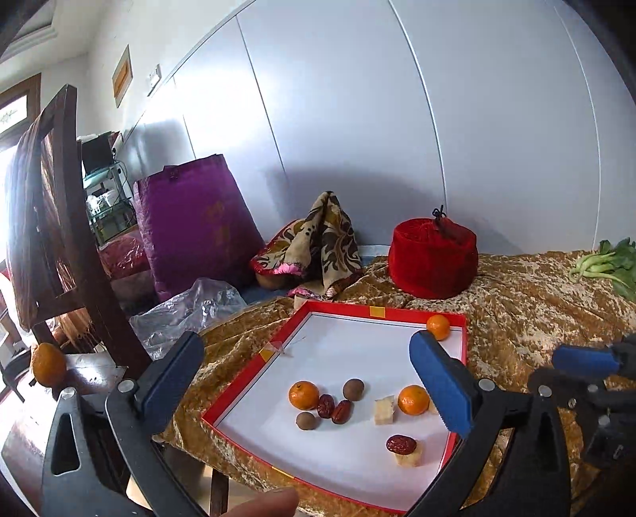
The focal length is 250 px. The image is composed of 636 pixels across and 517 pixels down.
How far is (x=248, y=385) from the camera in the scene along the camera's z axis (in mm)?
290

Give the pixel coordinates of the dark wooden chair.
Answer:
(79, 239)

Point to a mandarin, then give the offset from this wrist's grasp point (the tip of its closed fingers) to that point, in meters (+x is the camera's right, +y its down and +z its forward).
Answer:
[304,395], offset (-0.002, 0.111, 0.107)

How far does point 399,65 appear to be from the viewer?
33.1 cm

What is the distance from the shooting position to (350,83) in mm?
403

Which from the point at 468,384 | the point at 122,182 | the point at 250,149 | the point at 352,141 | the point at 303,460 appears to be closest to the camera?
the point at 468,384

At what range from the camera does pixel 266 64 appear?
0.463m

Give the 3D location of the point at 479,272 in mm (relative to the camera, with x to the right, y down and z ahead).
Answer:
(318, 21, 368)

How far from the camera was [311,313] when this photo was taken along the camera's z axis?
1.358ft

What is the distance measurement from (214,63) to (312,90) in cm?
37.2

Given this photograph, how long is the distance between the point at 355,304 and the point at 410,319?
3.45 inches

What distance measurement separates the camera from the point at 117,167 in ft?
3.021

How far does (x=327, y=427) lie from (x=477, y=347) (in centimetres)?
21.5

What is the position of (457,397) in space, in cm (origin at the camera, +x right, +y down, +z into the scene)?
(5.1, 4.6, 6.1)

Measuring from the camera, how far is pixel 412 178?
445mm

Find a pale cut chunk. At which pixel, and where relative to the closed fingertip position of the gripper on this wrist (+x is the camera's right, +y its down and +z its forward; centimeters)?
[384, 410], offset (7.7, 11.1, 6.8)

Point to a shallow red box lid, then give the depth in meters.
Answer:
(437, 432), 0.173 meters

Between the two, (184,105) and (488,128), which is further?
(184,105)

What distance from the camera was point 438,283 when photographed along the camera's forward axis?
0.347 meters

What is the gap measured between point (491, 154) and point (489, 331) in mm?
316

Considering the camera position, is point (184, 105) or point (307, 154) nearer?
point (307, 154)
